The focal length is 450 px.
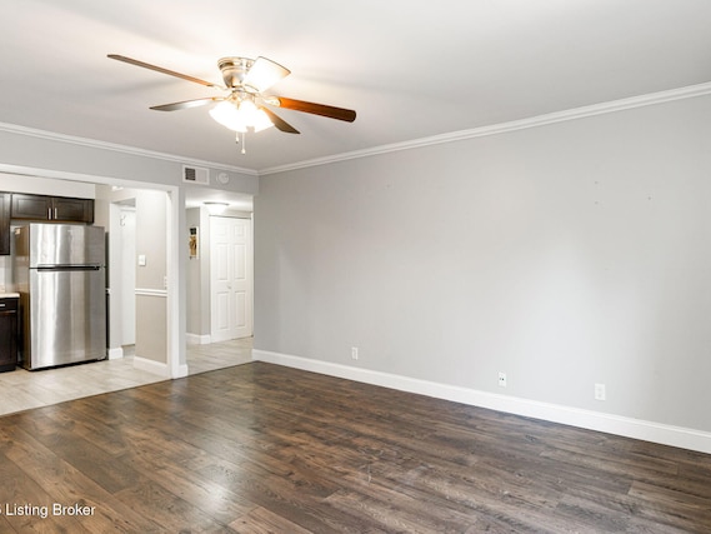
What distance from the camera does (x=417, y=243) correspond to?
14.7ft

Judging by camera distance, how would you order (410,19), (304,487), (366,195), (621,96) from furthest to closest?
1. (366,195)
2. (621,96)
3. (304,487)
4. (410,19)

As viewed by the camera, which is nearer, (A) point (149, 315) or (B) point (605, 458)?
(B) point (605, 458)

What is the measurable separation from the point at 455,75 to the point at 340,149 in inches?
82.8

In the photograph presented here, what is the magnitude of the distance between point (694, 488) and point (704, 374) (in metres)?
0.85

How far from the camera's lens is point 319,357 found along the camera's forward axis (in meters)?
5.34

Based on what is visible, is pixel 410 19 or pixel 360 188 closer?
pixel 410 19

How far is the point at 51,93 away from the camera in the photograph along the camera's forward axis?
3116mm

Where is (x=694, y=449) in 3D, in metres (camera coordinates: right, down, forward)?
(2.37, 1.28, 3.12)

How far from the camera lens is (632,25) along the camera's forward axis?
226 centimetres

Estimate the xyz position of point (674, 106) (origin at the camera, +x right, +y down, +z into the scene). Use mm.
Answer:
(2276, -1143, 3187)

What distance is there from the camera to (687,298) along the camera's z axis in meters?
3.15

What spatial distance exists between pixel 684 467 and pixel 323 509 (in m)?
2.35

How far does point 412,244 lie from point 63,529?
11.3 feet

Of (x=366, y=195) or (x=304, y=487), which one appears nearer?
(x=304, y=487)

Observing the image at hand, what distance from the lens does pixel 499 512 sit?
94.2 inches

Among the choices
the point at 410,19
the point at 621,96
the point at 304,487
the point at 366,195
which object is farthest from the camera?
the point at 366,195

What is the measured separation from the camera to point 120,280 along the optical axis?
21.6 feet

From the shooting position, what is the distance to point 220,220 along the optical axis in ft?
24.7

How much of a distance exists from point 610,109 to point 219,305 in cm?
612

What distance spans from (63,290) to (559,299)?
584cm

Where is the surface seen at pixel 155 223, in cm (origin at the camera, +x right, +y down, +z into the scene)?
(-246, -54, 548)

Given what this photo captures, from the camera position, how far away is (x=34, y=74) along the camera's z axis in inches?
110
